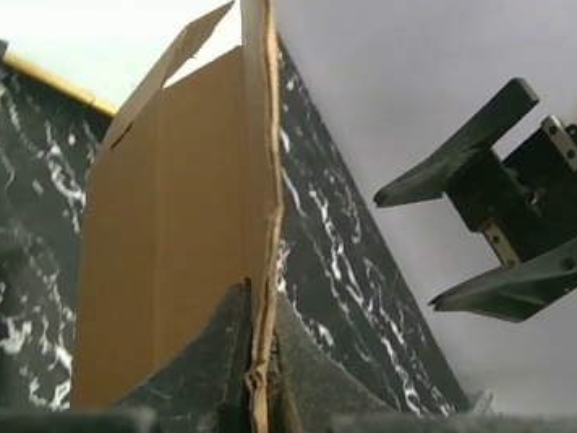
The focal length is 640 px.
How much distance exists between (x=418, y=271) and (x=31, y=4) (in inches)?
22.95

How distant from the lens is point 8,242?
16.58 inches

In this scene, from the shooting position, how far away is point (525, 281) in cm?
40.0

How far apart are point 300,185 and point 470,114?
0.243m

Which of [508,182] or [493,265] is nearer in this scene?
[508,182]

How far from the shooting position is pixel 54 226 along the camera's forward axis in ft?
1.489

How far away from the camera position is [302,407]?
7.8 cm

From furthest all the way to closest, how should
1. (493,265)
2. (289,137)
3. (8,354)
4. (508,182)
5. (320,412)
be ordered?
(493,265) → (289,137) → (508,182) → (8,354) → (320,412)

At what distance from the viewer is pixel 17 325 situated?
40.2 cm

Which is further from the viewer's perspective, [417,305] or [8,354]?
[417,305]

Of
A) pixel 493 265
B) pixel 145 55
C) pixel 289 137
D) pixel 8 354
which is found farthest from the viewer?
pixel 493 265

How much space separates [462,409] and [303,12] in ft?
1.869

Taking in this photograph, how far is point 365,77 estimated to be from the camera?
2.824 ft

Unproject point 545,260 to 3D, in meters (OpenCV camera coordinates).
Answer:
(0.156, 0.027, 0.392)

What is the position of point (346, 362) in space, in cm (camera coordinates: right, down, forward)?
(5.9, 15.0, 65.8)

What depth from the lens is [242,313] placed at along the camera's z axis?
12.2 centimetres

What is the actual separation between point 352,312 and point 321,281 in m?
0.054

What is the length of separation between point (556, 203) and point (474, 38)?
1.416 ft

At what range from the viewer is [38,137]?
1.563 feet

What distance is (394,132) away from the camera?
0.857 meters

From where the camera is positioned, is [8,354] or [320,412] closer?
[320,412]

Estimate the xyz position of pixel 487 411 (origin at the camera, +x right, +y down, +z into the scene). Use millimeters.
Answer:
(264, 259, 851)

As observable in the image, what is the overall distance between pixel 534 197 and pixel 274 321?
35.1 cm
